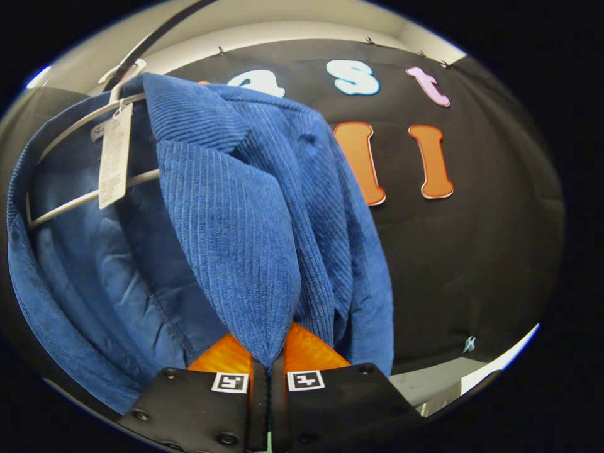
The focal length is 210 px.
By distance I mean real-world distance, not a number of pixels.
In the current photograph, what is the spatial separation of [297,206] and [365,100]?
0.813 meters

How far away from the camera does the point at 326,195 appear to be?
148mm

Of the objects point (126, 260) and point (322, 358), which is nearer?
point (322, 358)

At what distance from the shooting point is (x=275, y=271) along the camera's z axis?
0.102 metres

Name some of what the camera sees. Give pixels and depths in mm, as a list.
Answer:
- jacket (230, 226): 92 mm

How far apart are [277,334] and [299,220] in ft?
0.267

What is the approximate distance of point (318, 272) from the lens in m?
0.135

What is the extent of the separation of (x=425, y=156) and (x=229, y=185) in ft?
2.700

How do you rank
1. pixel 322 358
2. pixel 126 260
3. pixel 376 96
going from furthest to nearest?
1. pixel 376 96
2. pixel 126 260
3. pixel 322 358

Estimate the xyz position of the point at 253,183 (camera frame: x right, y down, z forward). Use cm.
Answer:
(-2.7, -2.8, 10.8)

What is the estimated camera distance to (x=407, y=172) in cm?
65.9

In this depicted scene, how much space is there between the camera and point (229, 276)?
8.8 centimetres

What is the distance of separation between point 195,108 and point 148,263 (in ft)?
0.534

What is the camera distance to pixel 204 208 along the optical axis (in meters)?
0.087

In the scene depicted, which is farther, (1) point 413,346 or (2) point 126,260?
(1) point 413,346

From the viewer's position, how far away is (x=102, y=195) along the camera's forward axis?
0.323ft

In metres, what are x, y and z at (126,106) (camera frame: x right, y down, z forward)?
(-0.150, -0.130, 0.097)

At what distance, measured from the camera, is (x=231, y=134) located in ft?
0.371
